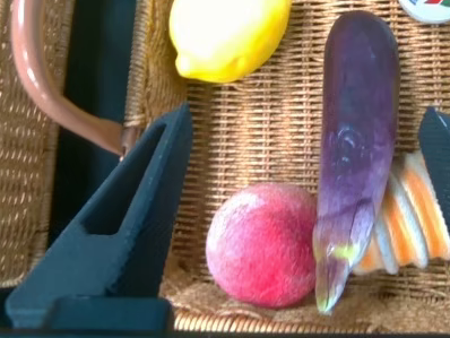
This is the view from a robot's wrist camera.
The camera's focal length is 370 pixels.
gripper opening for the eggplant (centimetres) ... 3.4
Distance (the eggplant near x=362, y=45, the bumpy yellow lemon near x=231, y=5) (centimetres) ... 7.8
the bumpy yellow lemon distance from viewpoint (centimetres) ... 21.0
